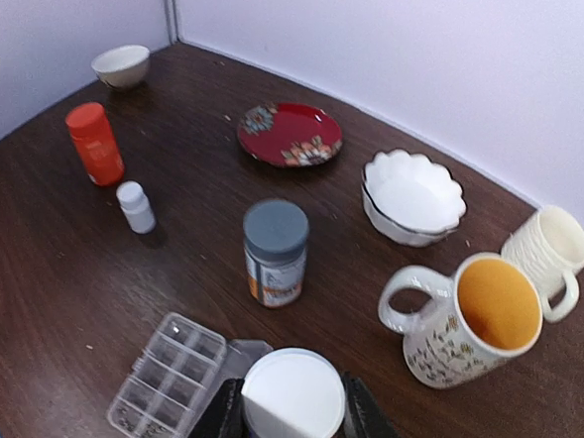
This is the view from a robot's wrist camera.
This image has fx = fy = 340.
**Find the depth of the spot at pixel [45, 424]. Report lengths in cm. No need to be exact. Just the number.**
22

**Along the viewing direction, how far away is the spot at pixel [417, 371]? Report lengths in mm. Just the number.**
278

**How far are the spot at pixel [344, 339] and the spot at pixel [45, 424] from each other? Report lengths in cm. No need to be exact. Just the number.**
32

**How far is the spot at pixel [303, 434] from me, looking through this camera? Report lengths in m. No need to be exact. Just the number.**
0.08

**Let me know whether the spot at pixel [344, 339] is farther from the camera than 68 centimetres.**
nope

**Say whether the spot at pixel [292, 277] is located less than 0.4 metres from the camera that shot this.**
yep

